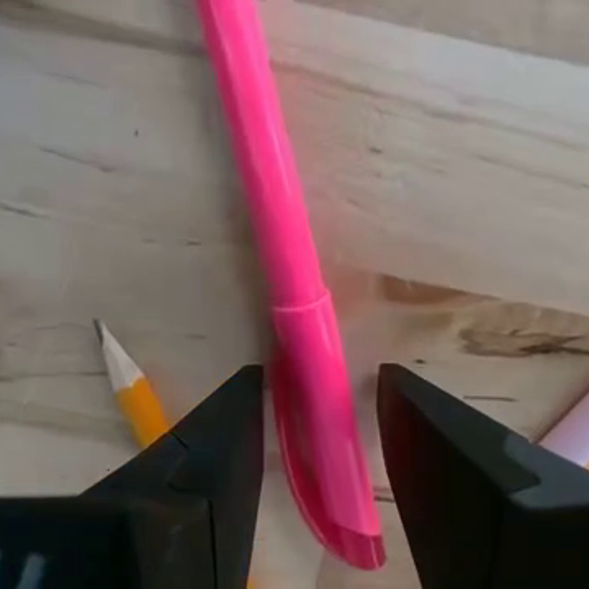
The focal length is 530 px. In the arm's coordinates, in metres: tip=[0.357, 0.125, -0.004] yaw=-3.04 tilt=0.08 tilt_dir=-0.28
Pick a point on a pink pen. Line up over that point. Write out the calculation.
Pink pen: pixel (323, 455)
Where the gripper would land: (326, 384)
Error right in the image: about 0.001 m
Error up in the image: about -0.014 m
Image right, in the arm's axes = (cos(yaw), sin(yaw)) = (cos(-3.04), sin(-3.04)) = (-0.995, -0.101)
Image up, in the arm's axes = (-sin(yaw), cos(yaw)) = (0.101, -0.995)
Move = error right * image right + error up * image up = 0.001 * (-0.995, -0.101) + (-0.014) * (0.101, -0.995) = (-0.002, 0.014) m
New position = tip + move = (0.357, 0.125) + (-0.002, 0.014) = (0.355, 0.139) m
Length of the move = sqrt((-0.002)^2 + 0.014^2) = 0.014 m
Lined up before moving (within 0.02 m)? 0.014 < 0.02, so yes
